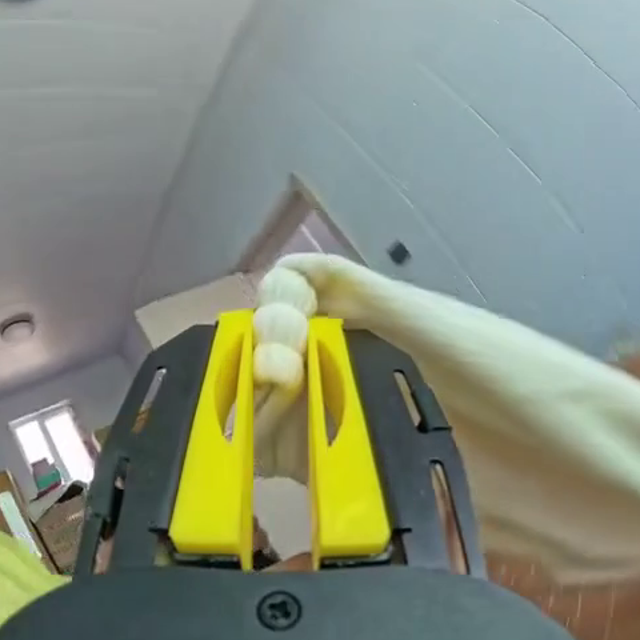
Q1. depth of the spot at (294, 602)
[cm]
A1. 4.5 centimeters or so.

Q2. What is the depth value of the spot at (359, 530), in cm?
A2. 6.1 centimeters or so.

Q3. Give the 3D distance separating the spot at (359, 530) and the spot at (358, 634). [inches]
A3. The distance is about 0.8 inches.

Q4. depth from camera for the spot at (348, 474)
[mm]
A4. Roughly 71 millimeters from the viewpoint.

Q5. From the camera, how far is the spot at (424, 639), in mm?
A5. About 40 millimeters.

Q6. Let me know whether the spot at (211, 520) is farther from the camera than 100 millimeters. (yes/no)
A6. No.

